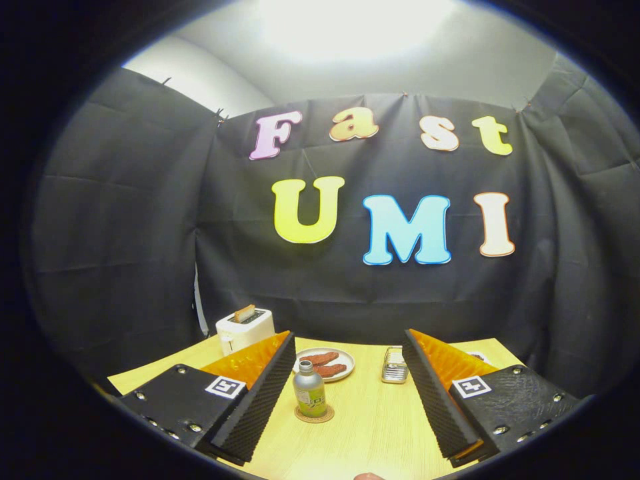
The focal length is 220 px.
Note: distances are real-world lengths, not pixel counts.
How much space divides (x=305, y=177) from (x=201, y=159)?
0.81 metres

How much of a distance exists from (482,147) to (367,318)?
0.99 meters

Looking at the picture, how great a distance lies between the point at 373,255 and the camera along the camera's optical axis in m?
0.79

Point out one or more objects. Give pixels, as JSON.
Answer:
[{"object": "pale wooden table", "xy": [373, 426]}, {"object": "round brown coaster", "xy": [326, 416]}]

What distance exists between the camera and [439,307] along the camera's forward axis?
0.69m

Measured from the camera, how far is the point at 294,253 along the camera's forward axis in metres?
0.90

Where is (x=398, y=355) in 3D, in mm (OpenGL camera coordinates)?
(211, -375, -508)

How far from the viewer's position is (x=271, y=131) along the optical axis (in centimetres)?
108.8

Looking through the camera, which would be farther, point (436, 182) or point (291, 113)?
point (291, 113)

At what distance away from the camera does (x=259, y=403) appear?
0.219 feet

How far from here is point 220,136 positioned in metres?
1.23

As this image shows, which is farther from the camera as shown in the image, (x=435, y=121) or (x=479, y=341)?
(x=435, y=121)

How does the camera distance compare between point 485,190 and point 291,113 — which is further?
point 291,113

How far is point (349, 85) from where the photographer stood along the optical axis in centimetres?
213.7

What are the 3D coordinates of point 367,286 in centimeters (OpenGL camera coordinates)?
(17.6, -19.9, -78.6)

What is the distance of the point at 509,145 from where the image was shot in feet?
2.10

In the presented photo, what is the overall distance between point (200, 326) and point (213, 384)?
1.31 metres

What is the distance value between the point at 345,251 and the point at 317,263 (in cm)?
12.5
